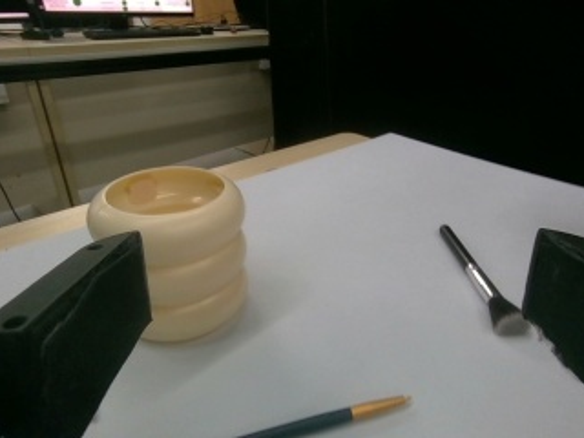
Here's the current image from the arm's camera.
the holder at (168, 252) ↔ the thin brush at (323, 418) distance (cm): 13.2
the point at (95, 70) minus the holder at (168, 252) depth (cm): 76.5
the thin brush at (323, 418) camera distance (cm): 22.4
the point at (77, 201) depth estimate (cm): 146.3
